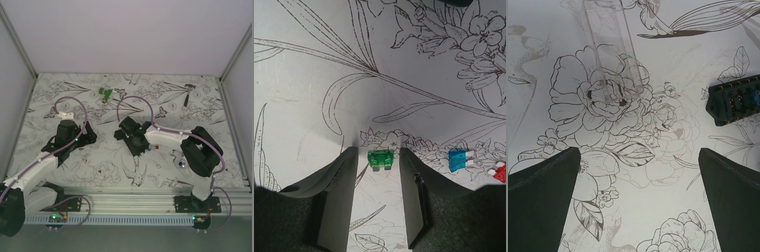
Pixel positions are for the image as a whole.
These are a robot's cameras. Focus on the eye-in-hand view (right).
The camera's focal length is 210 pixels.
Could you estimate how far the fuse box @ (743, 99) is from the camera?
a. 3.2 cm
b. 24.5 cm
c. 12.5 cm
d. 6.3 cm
b.
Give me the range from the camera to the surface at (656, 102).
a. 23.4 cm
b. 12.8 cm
a.
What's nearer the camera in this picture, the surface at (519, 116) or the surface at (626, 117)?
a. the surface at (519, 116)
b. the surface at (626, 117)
a.
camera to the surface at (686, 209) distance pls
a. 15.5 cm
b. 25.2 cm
b.
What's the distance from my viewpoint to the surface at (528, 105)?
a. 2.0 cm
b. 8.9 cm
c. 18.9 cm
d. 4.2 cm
c.
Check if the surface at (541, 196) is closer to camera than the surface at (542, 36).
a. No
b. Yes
b.
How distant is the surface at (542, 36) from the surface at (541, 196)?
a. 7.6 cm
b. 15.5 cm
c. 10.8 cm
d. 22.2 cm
b.
